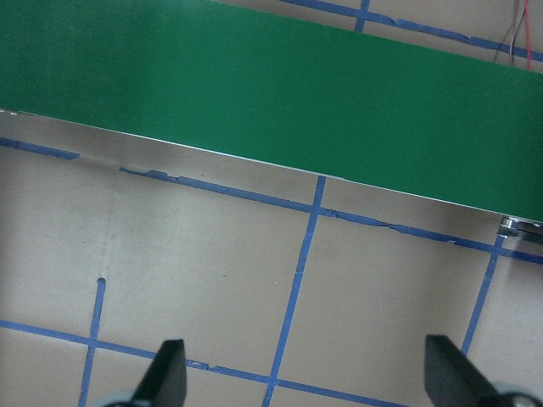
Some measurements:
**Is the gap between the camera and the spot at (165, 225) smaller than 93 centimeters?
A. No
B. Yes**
B

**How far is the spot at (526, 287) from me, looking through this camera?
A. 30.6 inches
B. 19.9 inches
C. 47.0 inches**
B

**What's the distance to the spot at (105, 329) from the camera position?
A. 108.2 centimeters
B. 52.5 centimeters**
B

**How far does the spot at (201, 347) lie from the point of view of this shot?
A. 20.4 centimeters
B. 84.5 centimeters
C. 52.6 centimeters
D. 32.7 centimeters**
C

